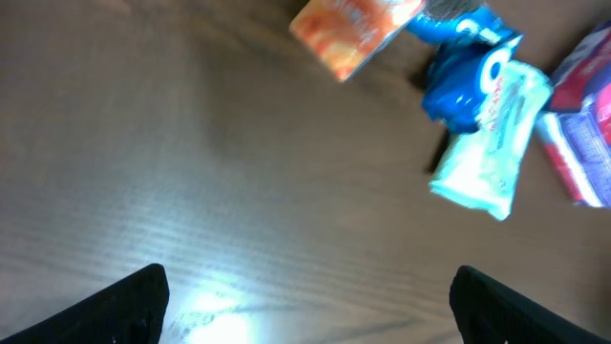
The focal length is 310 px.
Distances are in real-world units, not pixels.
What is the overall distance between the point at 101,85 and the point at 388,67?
205 mm

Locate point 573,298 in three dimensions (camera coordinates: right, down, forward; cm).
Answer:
(28.9, 13.7, 33.4)

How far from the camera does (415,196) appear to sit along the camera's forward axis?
268 mm

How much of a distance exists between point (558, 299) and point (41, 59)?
500 millimetres

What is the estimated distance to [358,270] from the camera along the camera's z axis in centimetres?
26.2

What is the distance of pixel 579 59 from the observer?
0.26m

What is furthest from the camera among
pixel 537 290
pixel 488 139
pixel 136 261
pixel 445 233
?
pixel 537 290

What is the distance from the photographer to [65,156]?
0.649 ft

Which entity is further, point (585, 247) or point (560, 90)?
point (585, 247)

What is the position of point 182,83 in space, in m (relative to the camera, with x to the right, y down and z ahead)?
(-0.085, -0.061, 0.211)

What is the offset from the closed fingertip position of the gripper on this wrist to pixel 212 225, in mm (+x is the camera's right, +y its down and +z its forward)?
(-69, 5, 132)

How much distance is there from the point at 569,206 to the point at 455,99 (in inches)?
8.40

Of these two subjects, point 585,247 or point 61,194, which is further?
point 585,247

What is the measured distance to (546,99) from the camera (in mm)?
258

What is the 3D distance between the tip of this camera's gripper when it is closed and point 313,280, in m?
0.17

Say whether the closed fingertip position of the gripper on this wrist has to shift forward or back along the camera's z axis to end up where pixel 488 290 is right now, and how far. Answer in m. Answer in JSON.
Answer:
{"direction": "back", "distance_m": 0.019}

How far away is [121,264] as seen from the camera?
21.4 cm

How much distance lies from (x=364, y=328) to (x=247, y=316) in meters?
0.10

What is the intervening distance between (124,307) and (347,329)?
0.749 ft

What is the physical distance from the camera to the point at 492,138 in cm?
24.4

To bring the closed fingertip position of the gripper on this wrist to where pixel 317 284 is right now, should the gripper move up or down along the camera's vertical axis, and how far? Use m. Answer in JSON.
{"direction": "down", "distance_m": 0.058}

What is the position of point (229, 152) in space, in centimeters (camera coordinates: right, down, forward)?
(-5.6, -1.5, 22.4)

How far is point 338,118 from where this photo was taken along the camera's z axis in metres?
0.24

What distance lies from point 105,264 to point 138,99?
0.12 m

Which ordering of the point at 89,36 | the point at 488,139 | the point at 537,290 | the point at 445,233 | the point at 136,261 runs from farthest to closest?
the point at 537,290 > the point at 445,233 > the point at 488,139 > the point at 136,261 > the point at 89,36

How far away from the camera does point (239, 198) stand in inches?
9.03
